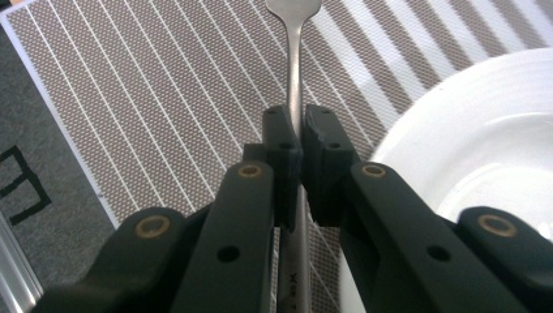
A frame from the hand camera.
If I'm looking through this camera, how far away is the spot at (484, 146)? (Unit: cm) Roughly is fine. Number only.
14
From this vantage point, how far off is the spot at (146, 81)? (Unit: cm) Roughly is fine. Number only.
16
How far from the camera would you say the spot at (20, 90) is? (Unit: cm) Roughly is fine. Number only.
81
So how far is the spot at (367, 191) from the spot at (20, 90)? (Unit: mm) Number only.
1077
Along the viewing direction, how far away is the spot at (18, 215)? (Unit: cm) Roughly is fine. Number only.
76
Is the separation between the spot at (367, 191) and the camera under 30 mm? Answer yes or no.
No
